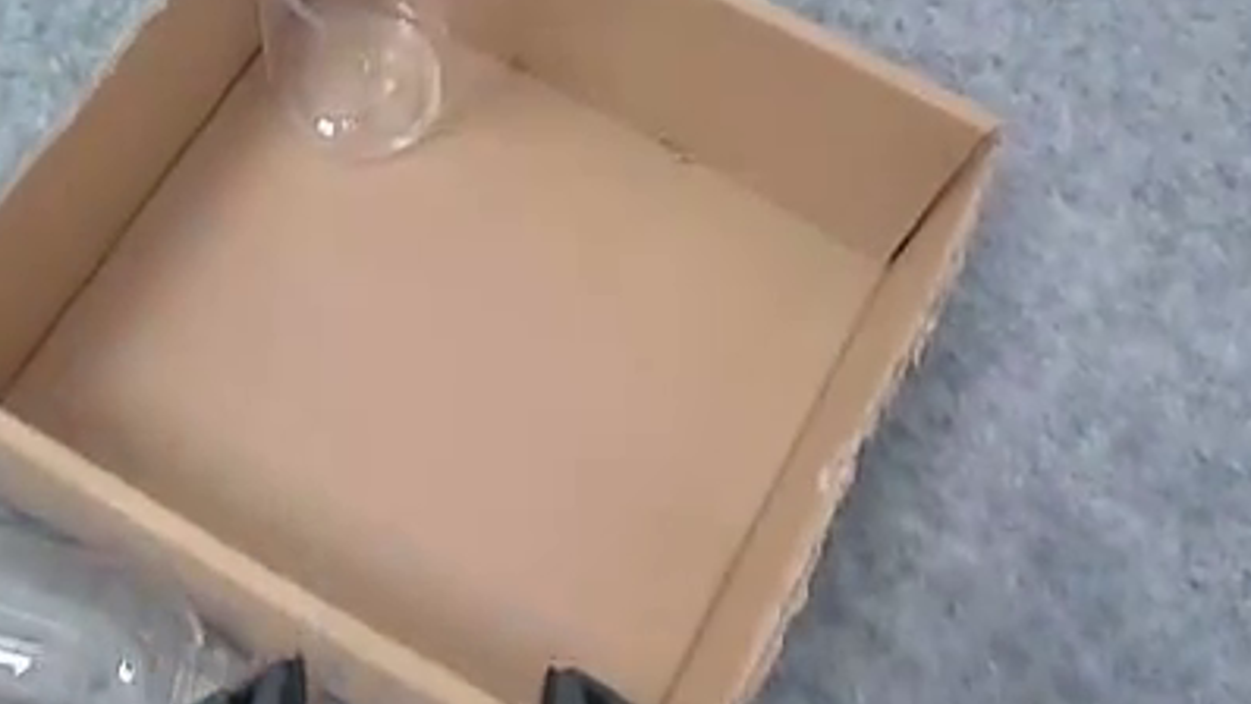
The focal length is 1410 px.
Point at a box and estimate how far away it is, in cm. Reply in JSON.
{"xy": [479, 356], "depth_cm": 32.1}
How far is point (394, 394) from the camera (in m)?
0.316
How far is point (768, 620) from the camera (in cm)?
25.4
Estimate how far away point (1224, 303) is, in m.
0.339
